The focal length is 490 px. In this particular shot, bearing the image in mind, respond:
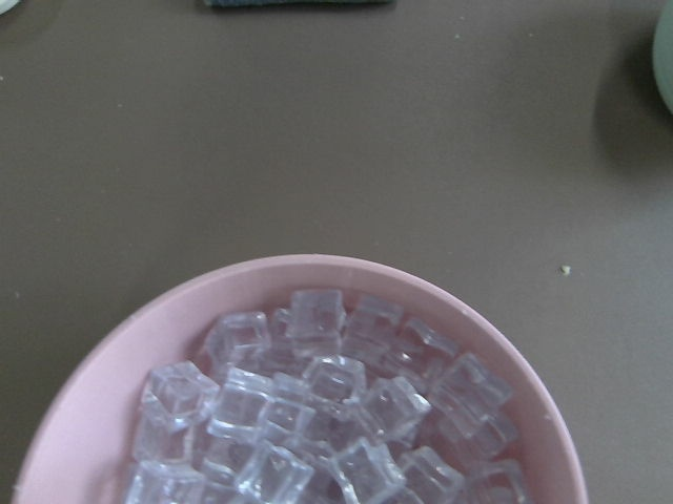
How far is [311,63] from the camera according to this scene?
29.6cm

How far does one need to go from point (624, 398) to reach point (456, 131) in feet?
0.584

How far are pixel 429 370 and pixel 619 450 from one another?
14.3 centimetres

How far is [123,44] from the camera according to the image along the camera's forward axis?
295 mm

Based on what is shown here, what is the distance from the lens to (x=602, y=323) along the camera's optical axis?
27.5 cm

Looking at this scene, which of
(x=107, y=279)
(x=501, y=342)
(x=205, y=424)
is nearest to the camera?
(x=501, y=342)

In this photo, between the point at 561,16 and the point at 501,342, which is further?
the point at 561,16

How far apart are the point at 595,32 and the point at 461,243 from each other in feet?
0.531

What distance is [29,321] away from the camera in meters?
0.268

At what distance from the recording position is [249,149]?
0.940 feet

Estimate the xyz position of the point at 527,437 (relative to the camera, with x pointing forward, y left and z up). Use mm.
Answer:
(189, -74, -73)

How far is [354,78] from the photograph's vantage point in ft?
0.967

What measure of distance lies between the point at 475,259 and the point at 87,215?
8.81 inches

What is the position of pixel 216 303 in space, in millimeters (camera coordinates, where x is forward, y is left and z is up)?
(199, 50, -22)

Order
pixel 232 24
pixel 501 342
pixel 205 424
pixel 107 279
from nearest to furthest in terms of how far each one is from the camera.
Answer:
pixel 501 342
pixel 205 424
pixel 107 279
pixel 232 24

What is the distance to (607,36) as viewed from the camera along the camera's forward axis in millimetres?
303

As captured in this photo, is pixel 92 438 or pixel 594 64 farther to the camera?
pixel 594 64

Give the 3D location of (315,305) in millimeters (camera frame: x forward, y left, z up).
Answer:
(207, 9, -23)

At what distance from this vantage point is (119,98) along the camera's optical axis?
0.290m

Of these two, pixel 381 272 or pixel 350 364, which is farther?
pixel 350 364

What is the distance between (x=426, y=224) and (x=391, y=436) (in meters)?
0.125

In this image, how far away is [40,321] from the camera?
26.9 cm
